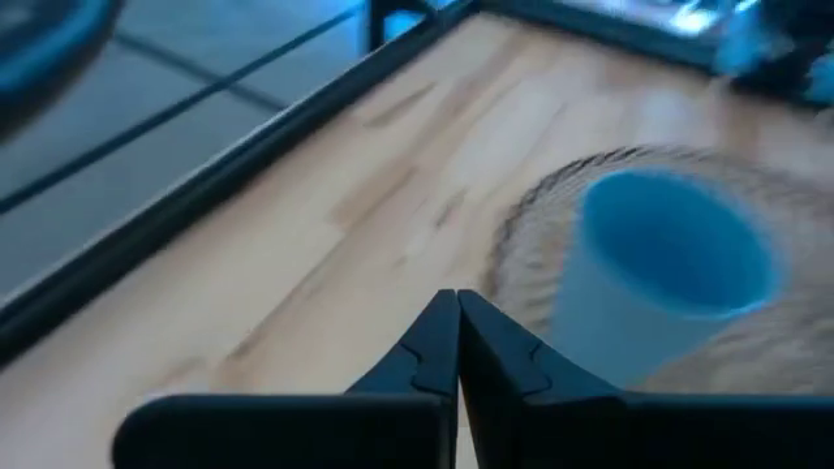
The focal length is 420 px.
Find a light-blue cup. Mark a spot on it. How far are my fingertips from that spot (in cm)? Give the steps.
Where the fingertips would meet: at (459, 312), depth ≈ 11.0 cm
Light-blue cup: at (670, 271), depth ≈ 19.8 cm
Forward = object depth − fingertip depth = 19.8 − 11.0 = 8.8 cm
Right of the fingertips ≈ 10.8 cm
Down from the fingertips ≈ -0.3 cm
Distance = √(forward² + right² + down²) = √(8.8² + 10.8² + (-0.3)²) = 13.9 cm
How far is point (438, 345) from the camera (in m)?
0.07
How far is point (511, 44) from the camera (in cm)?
51.4
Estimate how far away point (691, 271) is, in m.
0.19
